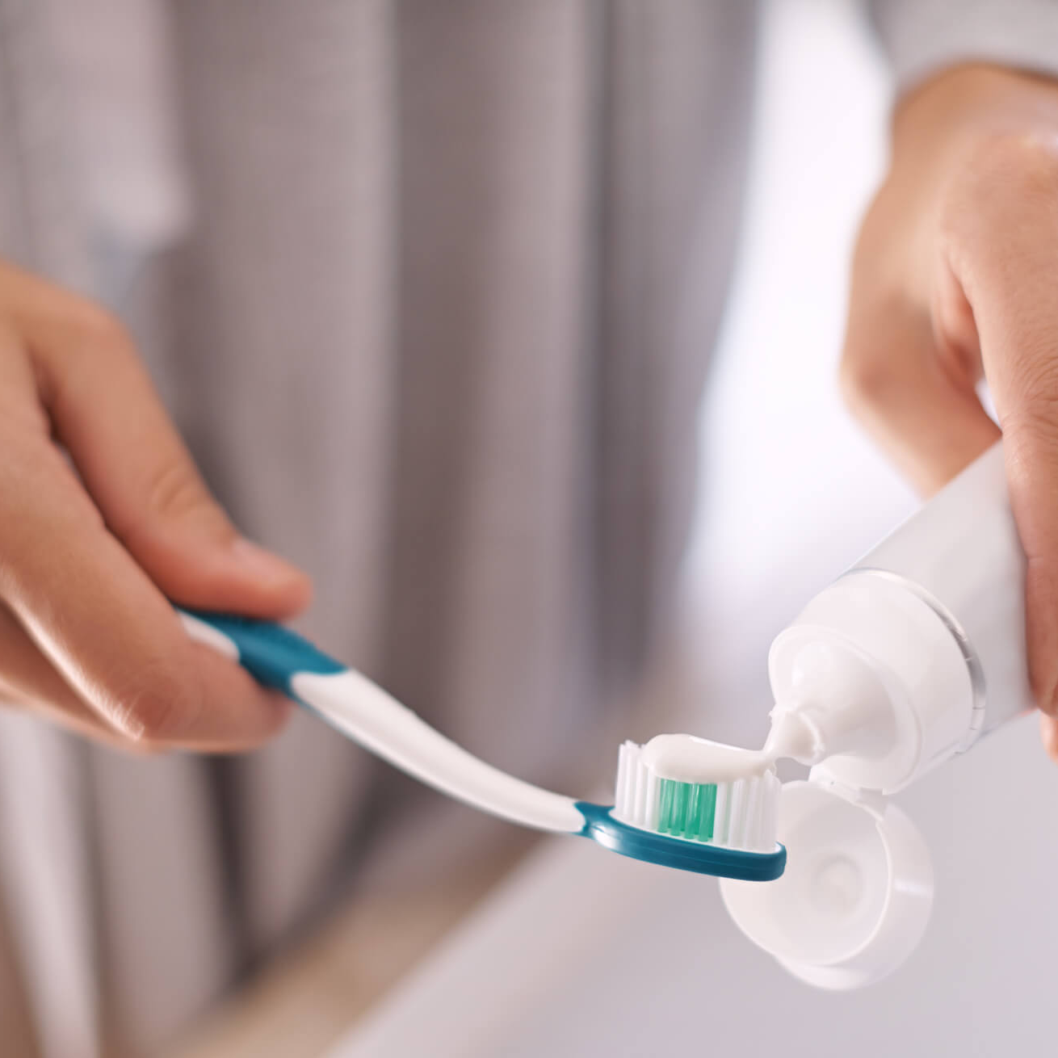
depth from camera for the toothbrush handle seen at (x=378, y=719)
Reply in plain English. 24.2 centimetres.
What is the direct line distance between the toothbrush handle seen at (x=378, y=719) and the toothbrush seen at (x=649, y=779)? Reply in plain English. It's about 5.2 centimetres.
Kindly provide the distance between the tube cap seen at (x=840, y=888) and the spot at (x=224, y=15). Reply in plain English. The distance is about 23.6 centimetres.
As seen in the photo, which lies farther from the camera: the spot at (x=224, y=15) or the spot at (x=881, y=693)? Reply in plain English. The spot at (x=224, y=15) is further away.
Tell me which of the spot at (x=125, y=86) and the toothbrush seen at (x=649, y=779) is more distant from the lens. Reply in plain English. The spot at (x=125, y=86), I'd say.
The tube cap seen at (x=840, y=888) — depth? Reply in plain English. Around 22.2 centimetres.
